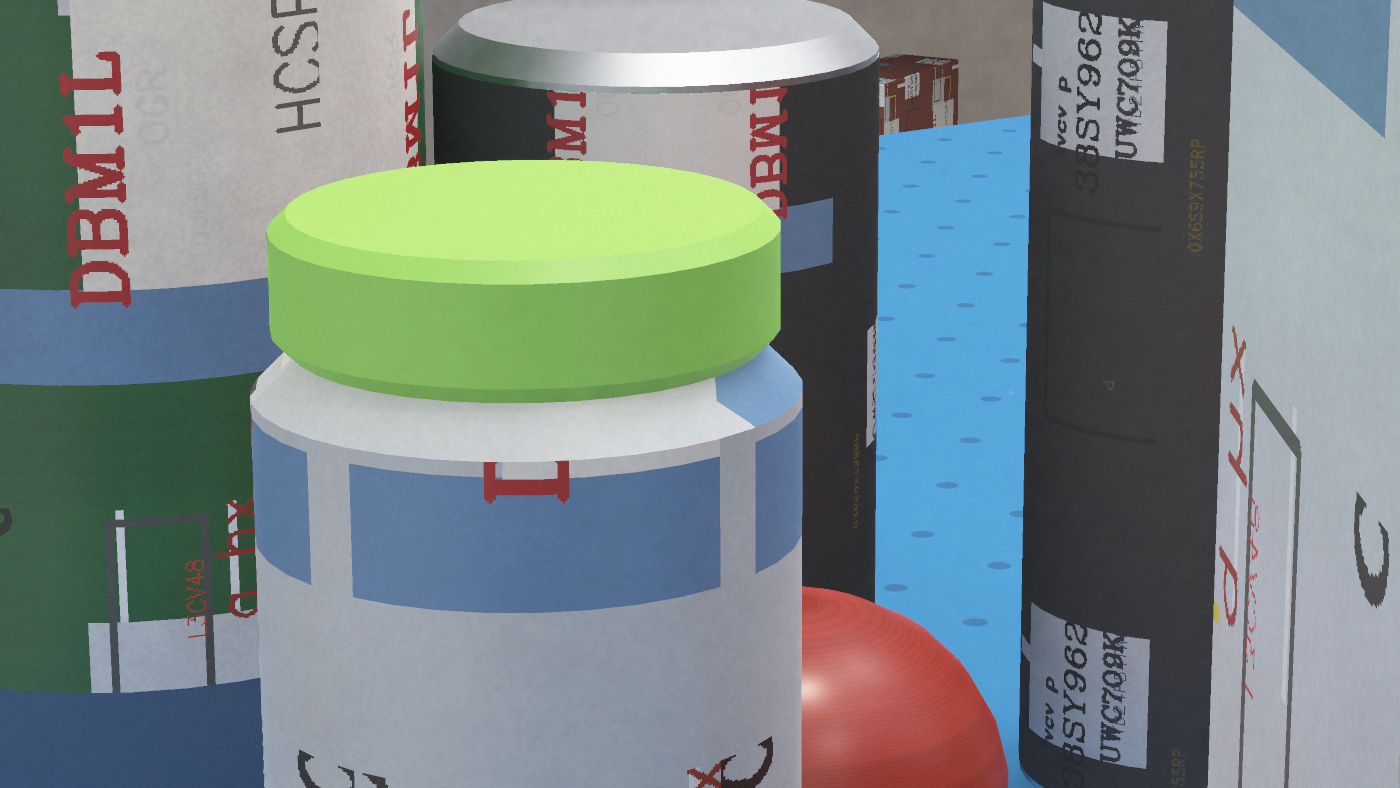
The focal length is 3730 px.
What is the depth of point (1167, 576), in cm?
54.8
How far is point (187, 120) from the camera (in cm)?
49.2
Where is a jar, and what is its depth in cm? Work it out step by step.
Position in the image: (528, 484)
Edges: (253, 474), (801, 474)
Apparent size = 801 - 253 = 548 px
Real size ≈ 5.9 cm
Depth = focal length × real size / apparent size = 3730 × 5.9 / 548 = 40.2 cm
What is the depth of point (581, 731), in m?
0.388
